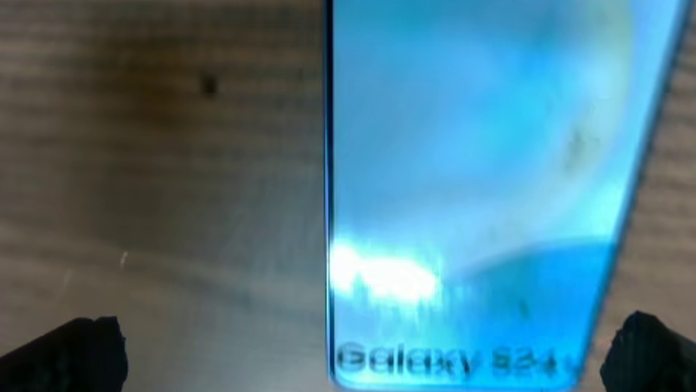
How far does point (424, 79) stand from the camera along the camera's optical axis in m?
0.112

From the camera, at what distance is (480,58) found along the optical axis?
10.9 centimetres

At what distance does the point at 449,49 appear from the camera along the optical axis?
0.108m

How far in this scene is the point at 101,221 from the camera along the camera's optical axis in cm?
14.2

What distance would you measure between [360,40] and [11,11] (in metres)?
0.084

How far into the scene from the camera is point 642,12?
0.104m

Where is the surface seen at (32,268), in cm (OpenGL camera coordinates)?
(-9.6, -2.2, -15.0)

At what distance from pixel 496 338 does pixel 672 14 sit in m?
0.094

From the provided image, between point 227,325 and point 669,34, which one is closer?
point 669,34

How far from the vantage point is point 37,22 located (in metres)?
0.116

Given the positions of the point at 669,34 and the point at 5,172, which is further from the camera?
the point at 5,172

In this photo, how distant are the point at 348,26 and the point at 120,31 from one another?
0.056 meters

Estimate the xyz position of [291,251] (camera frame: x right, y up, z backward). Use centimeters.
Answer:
(-1.6, -1.6, -14.4)

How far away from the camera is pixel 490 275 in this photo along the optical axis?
136 mm

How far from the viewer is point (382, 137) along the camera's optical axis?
11.9 cm

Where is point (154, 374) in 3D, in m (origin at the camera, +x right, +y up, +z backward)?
(-0.065, -0.060, -0.169)

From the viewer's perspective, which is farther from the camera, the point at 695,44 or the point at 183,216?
the point at 183,216

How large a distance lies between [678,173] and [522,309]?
2.17 inches

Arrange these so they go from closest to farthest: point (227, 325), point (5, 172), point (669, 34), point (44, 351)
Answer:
point (44, 351)
point (669, 34)
point (5, 172)
point (227, 325)

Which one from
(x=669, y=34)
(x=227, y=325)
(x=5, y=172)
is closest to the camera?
(x=669, y=34)

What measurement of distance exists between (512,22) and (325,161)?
0.055 metres

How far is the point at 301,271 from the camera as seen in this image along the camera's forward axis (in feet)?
0.483

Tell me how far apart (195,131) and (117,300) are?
6.5 cm
